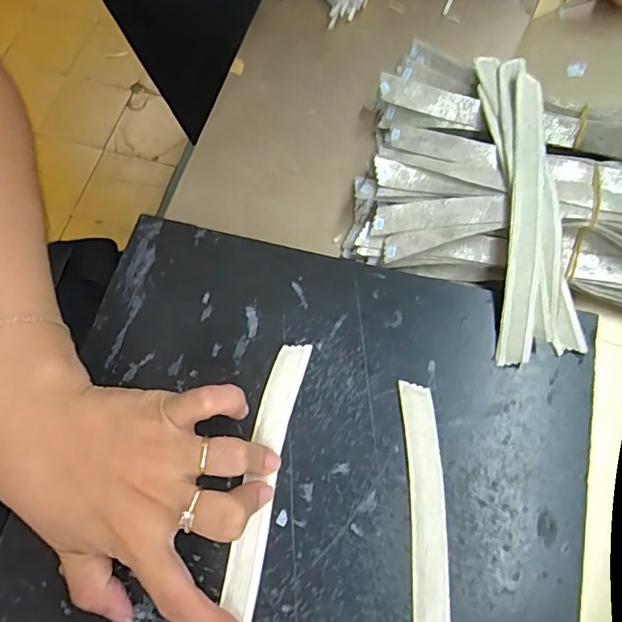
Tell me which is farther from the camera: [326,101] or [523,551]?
[326,101]

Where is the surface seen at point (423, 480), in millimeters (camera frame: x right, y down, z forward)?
(62, 94, 281)

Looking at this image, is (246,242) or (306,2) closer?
(246,242)

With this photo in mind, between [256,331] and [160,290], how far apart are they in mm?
69

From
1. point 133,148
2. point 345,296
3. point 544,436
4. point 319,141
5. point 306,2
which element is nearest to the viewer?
point 544,436

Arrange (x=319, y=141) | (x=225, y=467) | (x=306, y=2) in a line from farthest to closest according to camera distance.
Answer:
(x=306, y=2)
(x=319, y=141)
(x=225, y=467)

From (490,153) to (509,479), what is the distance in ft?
0.670

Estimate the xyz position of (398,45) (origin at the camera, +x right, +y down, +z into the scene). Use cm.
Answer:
(7.3, -22.0, 42.2)

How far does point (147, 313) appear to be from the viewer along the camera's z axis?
324mm

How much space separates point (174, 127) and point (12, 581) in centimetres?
115.6

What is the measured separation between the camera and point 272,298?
32.5 centimetres

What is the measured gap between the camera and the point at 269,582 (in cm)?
26.7

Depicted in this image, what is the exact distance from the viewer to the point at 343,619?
0.259 m

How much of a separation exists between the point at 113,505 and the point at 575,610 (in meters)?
0.234

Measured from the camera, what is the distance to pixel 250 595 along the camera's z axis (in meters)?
0.265

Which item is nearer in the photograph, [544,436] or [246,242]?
[544,436]

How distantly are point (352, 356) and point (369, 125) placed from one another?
0.635ft

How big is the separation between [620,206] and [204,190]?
280 millimetres

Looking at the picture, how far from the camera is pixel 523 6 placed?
44.2cm

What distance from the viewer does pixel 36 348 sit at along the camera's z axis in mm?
236

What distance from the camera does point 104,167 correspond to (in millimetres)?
1314

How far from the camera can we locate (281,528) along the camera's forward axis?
276 millimetres

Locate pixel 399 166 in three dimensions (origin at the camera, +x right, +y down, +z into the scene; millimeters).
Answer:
(58, -95, 335)
